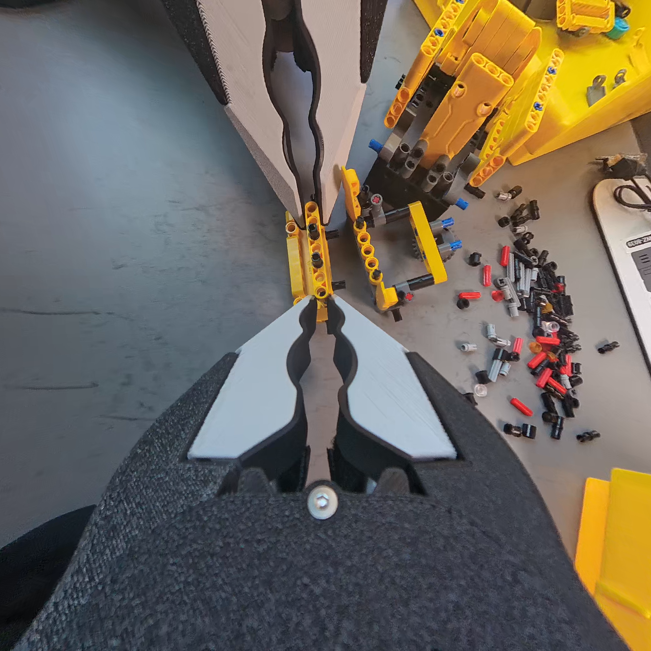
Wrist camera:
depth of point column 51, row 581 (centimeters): 10
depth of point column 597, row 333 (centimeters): 22
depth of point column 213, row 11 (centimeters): 10
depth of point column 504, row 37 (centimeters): 16
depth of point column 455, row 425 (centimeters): 7
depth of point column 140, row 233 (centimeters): 16
